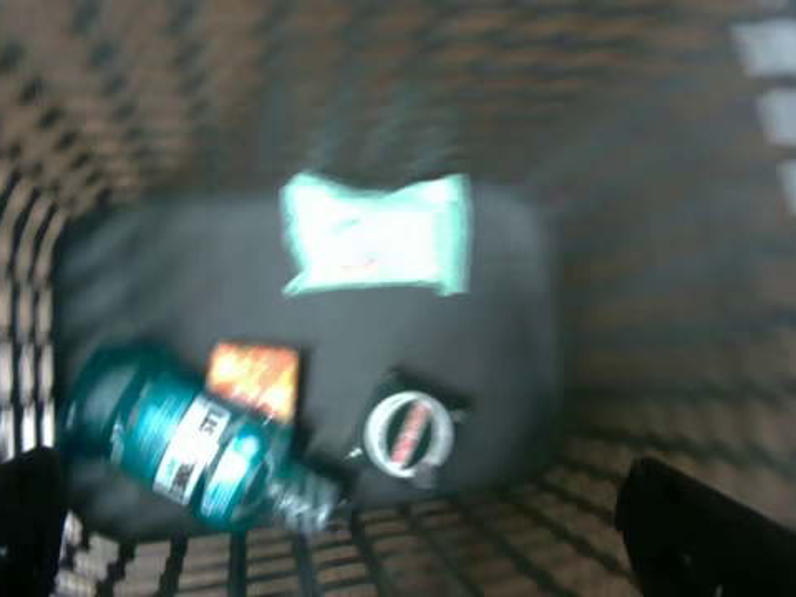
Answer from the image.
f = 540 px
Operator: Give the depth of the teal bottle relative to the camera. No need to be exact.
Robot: 12 in
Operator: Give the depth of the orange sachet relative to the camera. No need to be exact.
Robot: 14 in
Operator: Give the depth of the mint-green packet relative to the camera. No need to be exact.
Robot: 15 in
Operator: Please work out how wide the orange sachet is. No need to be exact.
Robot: 2 in
